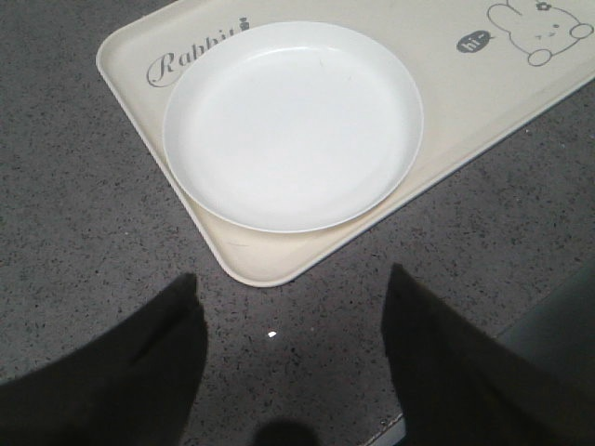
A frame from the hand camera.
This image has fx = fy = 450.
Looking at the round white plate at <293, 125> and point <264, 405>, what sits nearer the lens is point <264, 405>.
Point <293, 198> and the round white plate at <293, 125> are 0.061m apart.
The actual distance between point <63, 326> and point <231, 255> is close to 0.110m.
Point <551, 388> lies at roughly 0.070m from the camera.
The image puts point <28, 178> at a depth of 0.336m.
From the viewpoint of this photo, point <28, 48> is 0.401m away.
